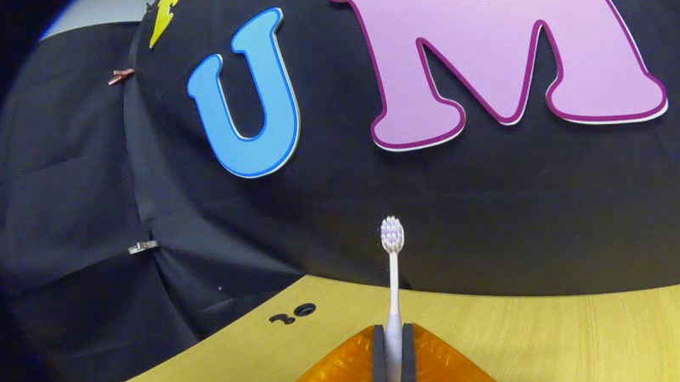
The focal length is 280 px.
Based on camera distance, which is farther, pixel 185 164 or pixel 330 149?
pixel 185 164

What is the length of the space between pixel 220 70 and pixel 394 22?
352 millimetres

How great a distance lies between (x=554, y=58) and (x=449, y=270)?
0.398 m

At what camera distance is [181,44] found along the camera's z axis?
49.7cm

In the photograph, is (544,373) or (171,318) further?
(171,318)

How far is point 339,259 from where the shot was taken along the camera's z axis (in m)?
0.570

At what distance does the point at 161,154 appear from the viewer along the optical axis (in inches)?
29.72

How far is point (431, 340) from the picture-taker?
0.106 m

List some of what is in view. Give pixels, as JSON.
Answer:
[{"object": "toothbrush", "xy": [392, 273]}]

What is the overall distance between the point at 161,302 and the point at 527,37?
1.144 metres

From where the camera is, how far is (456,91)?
272 millimetres

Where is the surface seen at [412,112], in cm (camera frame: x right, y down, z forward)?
(8.4, -10.9, 31.2)

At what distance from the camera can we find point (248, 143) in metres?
0.494

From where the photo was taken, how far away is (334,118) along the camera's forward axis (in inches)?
14.92

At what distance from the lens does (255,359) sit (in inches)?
15.89

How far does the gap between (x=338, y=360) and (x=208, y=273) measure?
0.810 meters

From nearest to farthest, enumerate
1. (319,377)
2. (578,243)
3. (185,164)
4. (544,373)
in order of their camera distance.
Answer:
(319,377), (544,373), (578,243), (185,164)

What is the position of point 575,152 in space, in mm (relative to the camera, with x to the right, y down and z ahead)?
(263, -56, 226)
